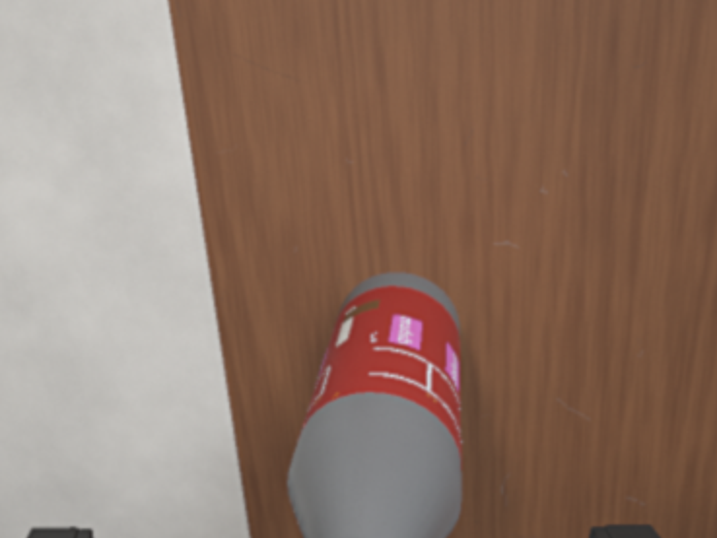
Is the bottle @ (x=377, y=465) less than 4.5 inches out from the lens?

No.

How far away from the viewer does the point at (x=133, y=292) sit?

14.5 inches.

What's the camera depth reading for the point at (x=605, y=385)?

14.1 inches.

